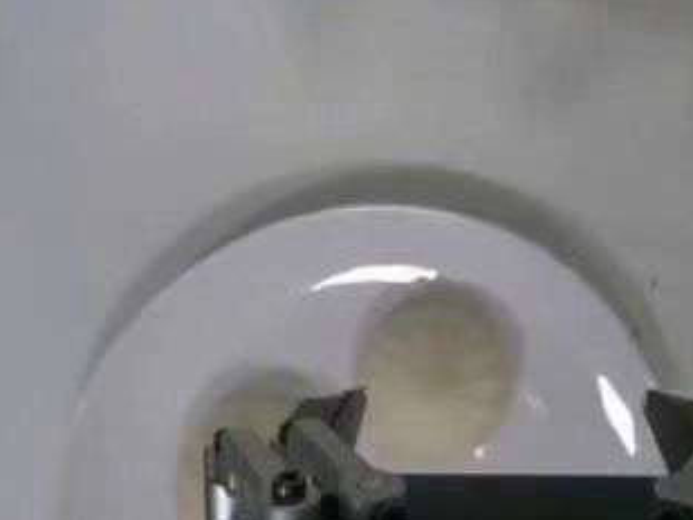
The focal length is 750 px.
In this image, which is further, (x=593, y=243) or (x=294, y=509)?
(x=593, y=243)

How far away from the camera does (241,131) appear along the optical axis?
394mm

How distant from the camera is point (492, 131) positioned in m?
0.39

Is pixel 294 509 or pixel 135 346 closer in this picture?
pixel 294 509

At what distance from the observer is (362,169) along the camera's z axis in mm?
394

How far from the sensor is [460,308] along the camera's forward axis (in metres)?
0.38

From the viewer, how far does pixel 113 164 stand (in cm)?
39.4

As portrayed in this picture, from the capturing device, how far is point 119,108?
1.294 feet

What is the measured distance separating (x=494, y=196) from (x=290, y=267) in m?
0.11

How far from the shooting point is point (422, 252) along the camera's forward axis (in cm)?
37.6

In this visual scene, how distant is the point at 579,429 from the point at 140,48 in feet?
0.99

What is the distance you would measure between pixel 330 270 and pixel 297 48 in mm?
117

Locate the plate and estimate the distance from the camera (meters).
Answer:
(198, 357), 0.381 meters

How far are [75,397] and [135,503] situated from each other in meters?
0.06

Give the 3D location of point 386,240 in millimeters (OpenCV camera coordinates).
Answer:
(21, -10, 376)

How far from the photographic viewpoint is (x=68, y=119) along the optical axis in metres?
0.40

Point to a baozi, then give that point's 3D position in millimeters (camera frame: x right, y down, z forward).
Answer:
(445,368), at (52, 57, 387)

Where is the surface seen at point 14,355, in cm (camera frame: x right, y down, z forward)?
(-15.9, 4.6, 39.5)
